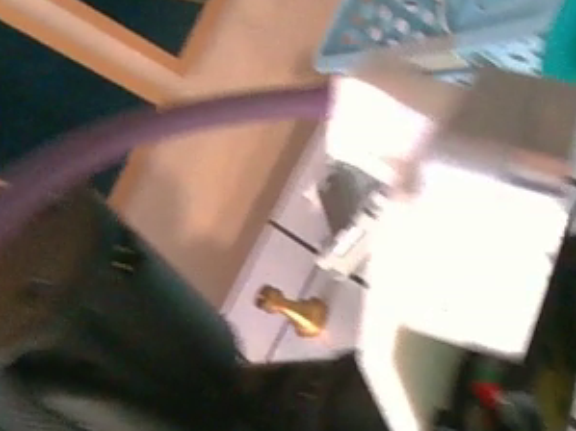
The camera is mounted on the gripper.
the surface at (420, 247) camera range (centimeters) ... 13.7
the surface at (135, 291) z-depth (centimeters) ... 16.1
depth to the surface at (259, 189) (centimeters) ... 72.1
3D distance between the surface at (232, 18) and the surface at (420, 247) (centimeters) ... 57.2
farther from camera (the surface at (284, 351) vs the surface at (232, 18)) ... surface at (232, 18)
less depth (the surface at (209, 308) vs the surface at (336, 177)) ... surface at (209, 308)
